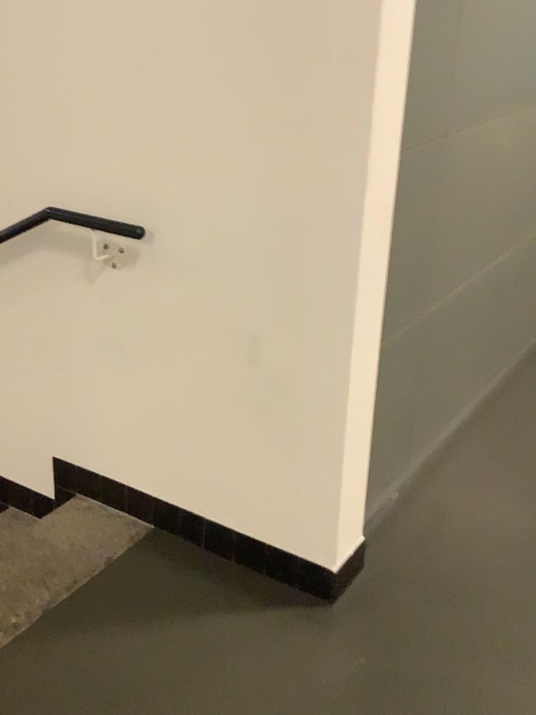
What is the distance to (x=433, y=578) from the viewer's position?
2.43m

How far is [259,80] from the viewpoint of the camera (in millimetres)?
1945

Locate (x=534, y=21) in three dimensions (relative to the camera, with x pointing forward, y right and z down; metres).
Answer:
(2.86, 0.85, -1.07)

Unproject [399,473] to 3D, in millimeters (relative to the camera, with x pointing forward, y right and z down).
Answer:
(2755, 397, 348)

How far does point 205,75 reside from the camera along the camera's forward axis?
2.01 meters

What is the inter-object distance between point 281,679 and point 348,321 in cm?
82

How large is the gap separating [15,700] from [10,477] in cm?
102

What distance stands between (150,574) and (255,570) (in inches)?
11.0

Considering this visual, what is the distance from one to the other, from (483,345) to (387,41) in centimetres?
161

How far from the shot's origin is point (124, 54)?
2.11 m

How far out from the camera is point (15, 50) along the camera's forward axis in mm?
2278

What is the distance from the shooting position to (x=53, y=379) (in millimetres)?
2617

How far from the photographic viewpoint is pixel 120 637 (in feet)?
7.08

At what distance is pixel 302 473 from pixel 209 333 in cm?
41

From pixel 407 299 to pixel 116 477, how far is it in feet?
3.19

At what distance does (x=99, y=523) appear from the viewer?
2566mm

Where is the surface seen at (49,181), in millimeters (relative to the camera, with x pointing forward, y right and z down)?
(2374, -588, -472)

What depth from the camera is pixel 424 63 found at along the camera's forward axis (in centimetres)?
224
